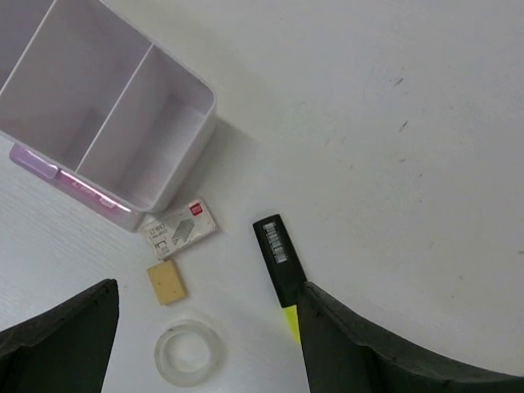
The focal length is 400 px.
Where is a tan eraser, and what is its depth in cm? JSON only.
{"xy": [164, 276], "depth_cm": 32.3}
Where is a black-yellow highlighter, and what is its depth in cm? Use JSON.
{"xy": [281, 260], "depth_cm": 32.0}
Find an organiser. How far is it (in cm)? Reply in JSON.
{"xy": [53, 71], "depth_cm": 24.7}
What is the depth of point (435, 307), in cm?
33.5
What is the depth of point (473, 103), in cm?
33.1
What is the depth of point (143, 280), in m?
0.34
